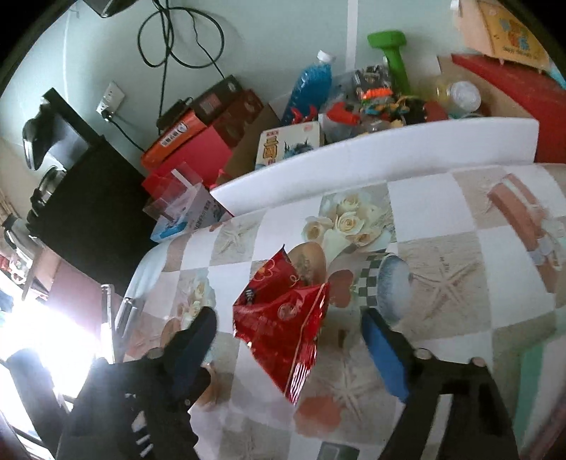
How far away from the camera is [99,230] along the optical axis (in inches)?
14.81

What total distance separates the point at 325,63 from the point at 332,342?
1.348ft

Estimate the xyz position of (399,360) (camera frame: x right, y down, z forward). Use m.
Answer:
(0.042, 0.041, 0.066)

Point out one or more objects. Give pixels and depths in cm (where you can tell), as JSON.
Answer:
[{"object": "red snack bag", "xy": [283, 318], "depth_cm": 10.4}, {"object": "blue bottle", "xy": [311, 81], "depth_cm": 30.5}, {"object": "green dumbbell", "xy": [393, 57]}]

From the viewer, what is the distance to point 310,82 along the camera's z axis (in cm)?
30.7

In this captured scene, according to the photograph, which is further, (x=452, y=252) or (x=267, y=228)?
(x=267, y=228)

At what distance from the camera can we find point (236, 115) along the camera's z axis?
357 mm

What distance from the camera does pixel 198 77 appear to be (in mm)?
365

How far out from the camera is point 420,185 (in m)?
0.15

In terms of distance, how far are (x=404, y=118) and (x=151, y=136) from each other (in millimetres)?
690

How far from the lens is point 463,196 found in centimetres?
12.1

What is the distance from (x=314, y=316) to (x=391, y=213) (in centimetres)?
10.0

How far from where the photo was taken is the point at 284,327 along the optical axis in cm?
10.4

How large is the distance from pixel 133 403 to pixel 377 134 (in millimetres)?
231

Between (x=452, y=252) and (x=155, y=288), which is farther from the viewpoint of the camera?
(x=155, y=288)

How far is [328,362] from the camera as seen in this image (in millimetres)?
125

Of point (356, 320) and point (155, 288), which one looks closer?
point (356, 320)

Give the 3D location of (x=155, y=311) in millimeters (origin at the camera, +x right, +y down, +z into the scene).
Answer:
(-175, 83, 246)
